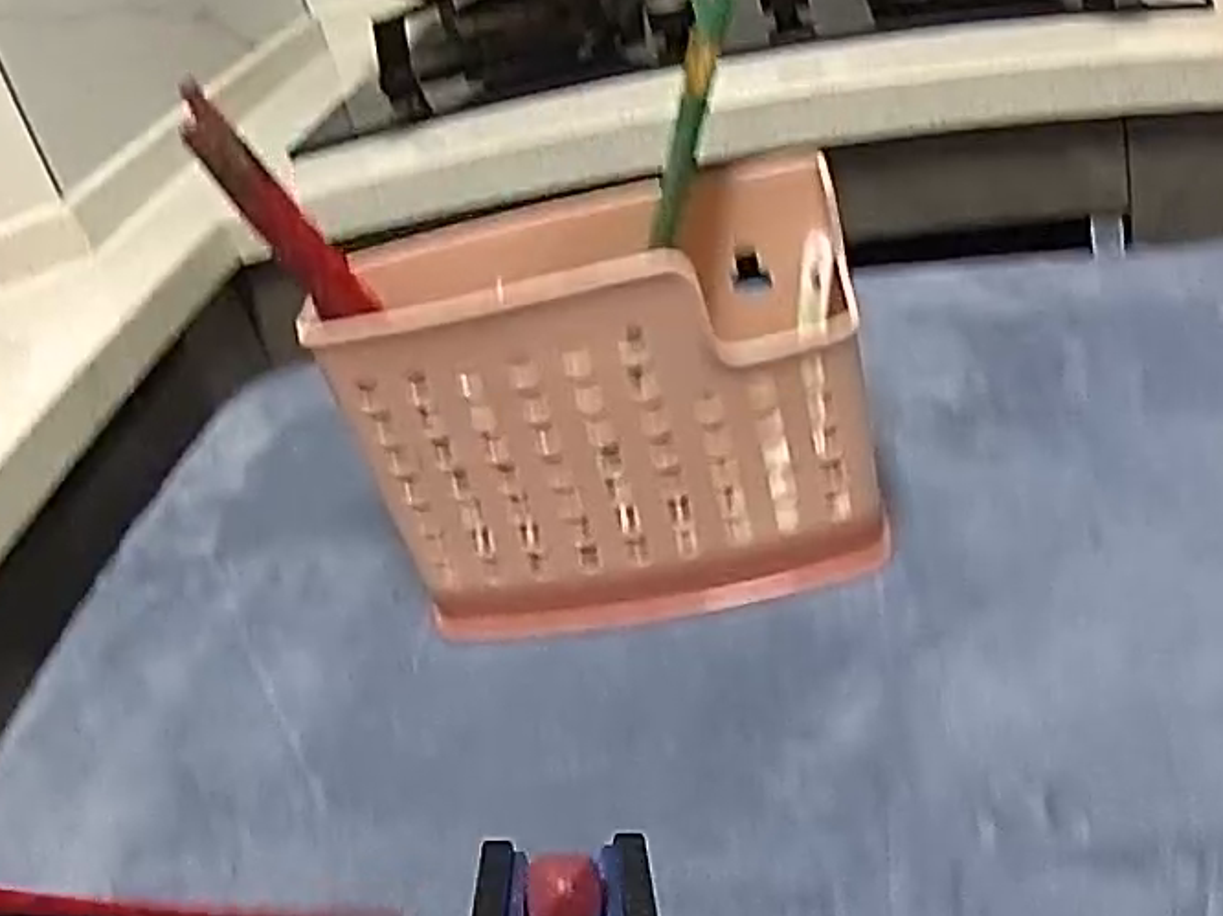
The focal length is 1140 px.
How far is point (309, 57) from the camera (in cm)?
122.2
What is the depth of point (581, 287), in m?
0.346
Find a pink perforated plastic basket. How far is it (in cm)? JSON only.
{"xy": [595, 430], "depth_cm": 38.5}
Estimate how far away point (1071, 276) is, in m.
0.533
